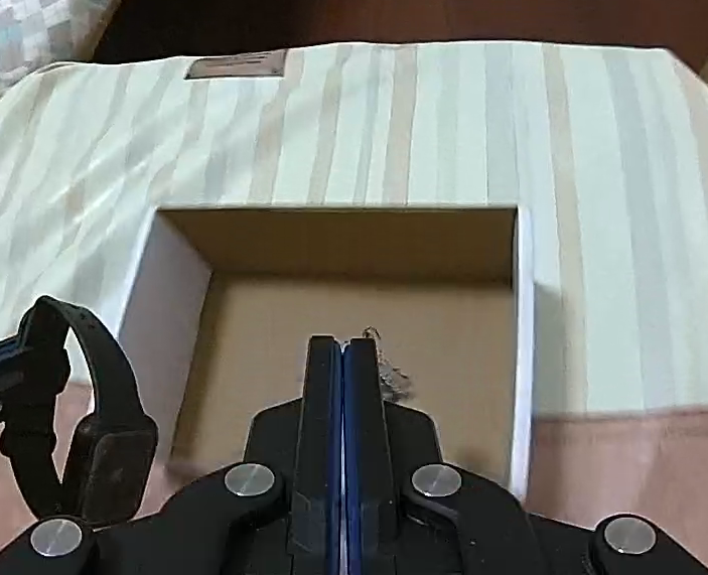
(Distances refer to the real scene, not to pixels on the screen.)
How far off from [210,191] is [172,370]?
0.119 m

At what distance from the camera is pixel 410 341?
1.021 ft

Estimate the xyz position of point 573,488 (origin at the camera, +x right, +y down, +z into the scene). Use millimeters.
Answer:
(100, 95, 265)

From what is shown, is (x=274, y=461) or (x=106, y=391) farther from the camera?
(x=106, y=391)

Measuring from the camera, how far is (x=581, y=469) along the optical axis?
0.267m

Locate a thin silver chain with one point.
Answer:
(393, 372)

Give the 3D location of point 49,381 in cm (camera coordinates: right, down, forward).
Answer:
(-9.9, 3.3, 18.5)

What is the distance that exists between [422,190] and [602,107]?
0.119 m

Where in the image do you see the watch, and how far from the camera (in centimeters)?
[107,418], 16.7 centimeters

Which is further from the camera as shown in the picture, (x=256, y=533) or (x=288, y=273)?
(x=288, y=273)

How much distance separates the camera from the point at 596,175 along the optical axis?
0.322 metres

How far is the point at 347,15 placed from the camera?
105.5 centimetres

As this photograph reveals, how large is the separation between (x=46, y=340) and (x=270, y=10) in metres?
1.074

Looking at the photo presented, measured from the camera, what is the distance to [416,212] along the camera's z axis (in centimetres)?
26.7

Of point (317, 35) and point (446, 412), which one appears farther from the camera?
point (317, 35)

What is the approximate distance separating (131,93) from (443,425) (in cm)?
33.2

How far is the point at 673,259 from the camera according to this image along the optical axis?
0.965 feet

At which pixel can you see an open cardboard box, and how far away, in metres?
(183,246), 0.321 metres

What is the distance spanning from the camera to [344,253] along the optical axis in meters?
0.310

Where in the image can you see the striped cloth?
(627,156)

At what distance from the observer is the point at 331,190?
35.9 cm
